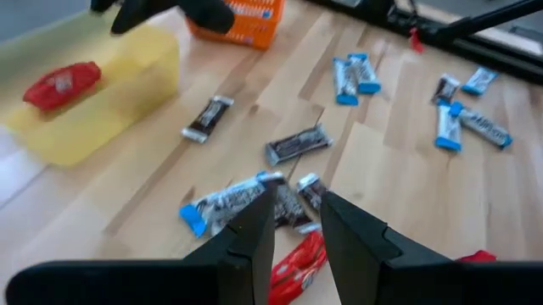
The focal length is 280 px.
Which side of the red candy at (63, 84), right or left from the camera's view, is farther from the dark brown candy bar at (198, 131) for a hand to reach in? Return JSON. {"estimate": "left"}
After turning the printed photo 180 degrees, which side of the dark brown candy bar is the red candy at (63, 84) on, right or left? Return JSON. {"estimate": "right"}
